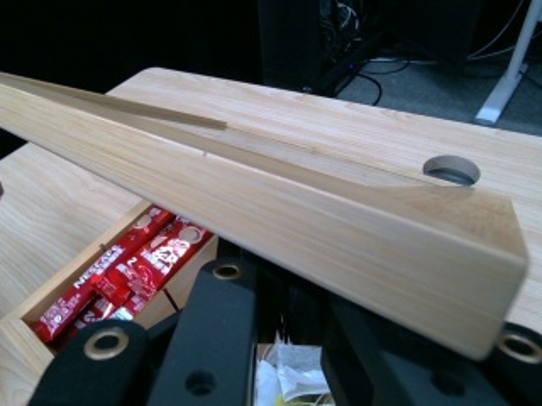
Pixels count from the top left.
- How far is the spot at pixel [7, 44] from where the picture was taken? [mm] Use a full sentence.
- In this image, the depth of the spot at pixel [7, 44] is roughly 815mm.
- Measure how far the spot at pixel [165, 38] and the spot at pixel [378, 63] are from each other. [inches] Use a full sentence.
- The segment joining the spot at pixel [165, 38] and the spot at pixel [378, 63] has a length of 46.0in.
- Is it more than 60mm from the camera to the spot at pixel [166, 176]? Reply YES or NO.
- YES
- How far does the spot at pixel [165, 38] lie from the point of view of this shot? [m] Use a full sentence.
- In camera coordinates, the spot at pixel [165, 38] has a depth of 1.136m.
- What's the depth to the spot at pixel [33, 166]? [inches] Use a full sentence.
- Looking through the camera, the spot at pixel [33, 166] is about 19.3in away.
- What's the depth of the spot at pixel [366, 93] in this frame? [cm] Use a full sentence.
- The camera sees the spot at pixel [366, 93] at a depth of 170.4cm.
